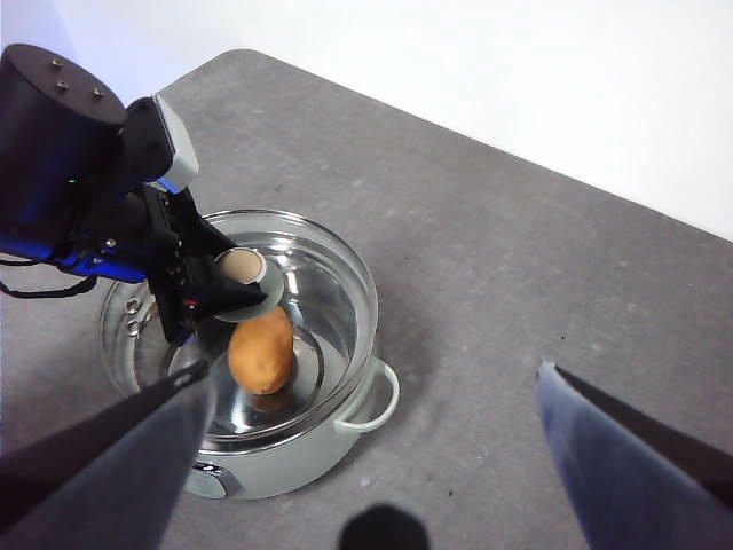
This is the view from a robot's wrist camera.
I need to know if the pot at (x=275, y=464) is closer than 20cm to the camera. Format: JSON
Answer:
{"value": false}
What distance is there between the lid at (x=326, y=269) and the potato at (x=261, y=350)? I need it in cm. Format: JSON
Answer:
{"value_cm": 10.2}
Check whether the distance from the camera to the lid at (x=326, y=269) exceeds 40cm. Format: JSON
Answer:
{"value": true}
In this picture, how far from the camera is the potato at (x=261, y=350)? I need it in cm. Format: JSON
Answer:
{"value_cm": 49.9}
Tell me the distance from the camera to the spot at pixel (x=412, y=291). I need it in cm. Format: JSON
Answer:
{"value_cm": 67.5}
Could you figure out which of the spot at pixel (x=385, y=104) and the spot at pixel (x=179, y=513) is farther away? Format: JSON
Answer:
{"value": "spot at pixel (x=385, y=104)"}
